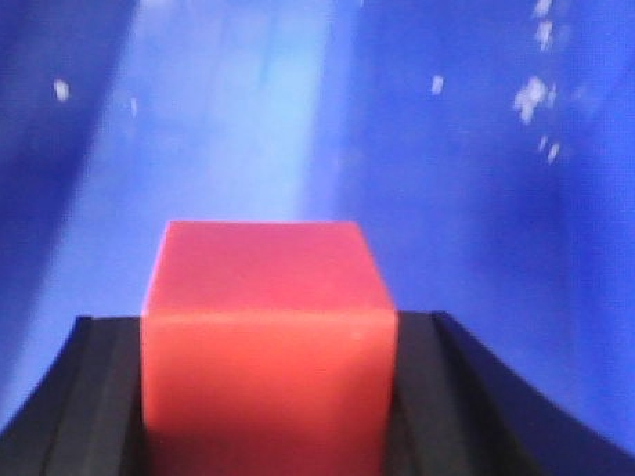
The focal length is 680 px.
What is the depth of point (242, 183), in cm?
34.8
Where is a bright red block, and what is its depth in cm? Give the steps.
Position in the image: (267, 324)
Edge pixels: (143, 370), (392, 370)
Size in the image = 392 - 143 = 249 px
Real size ≈ 3.4 cm
Distance = focal length · real size / size in the image = 680 · 3.4 / 249 = 9.3 cm
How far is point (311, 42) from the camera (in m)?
0.39
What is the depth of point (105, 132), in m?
0.37
